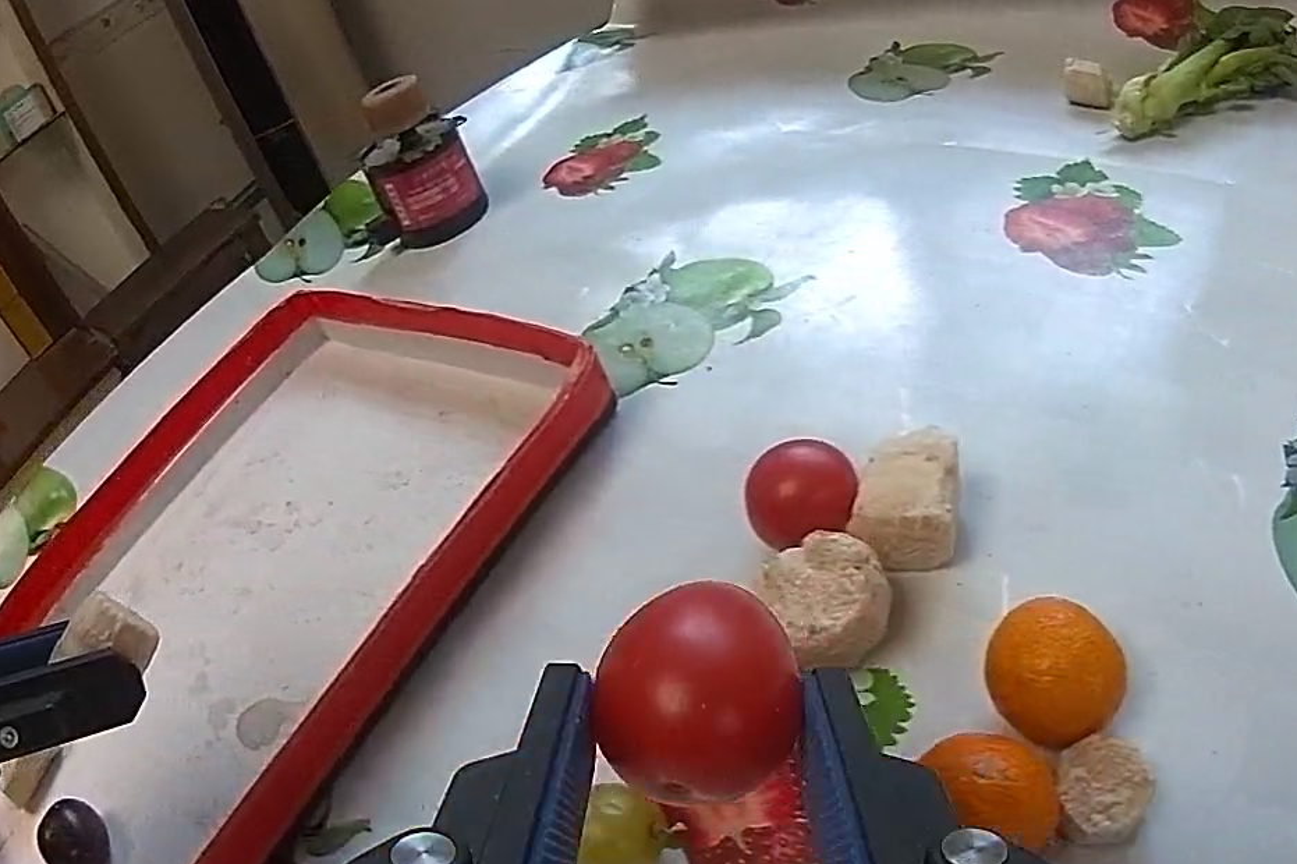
Where would the beige chunk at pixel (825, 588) be in the camera's coordinate system (x right, y down, z forward)? Give x, y, z in cm. -> (3.3, 2.9, 20.8)
